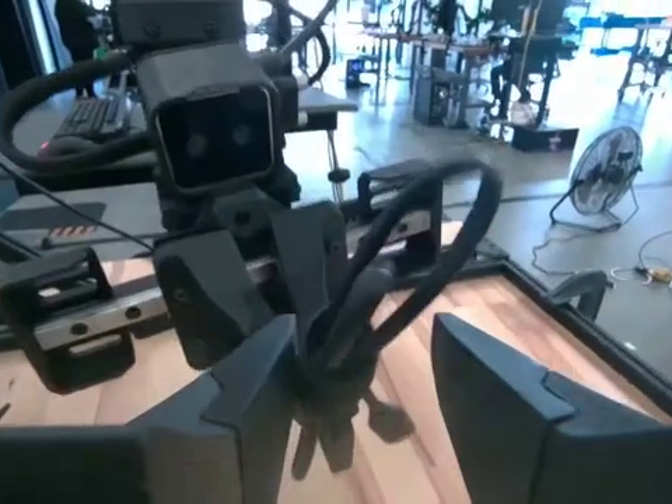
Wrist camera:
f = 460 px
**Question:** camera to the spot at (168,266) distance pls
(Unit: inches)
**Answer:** 6.3 inches, roughly.

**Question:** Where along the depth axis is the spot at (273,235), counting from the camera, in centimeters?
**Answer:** Approximately 18.8 centimeters.

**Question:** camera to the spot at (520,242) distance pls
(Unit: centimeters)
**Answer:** That's 270.4 centimeters.

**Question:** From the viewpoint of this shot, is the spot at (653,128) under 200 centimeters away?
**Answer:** No

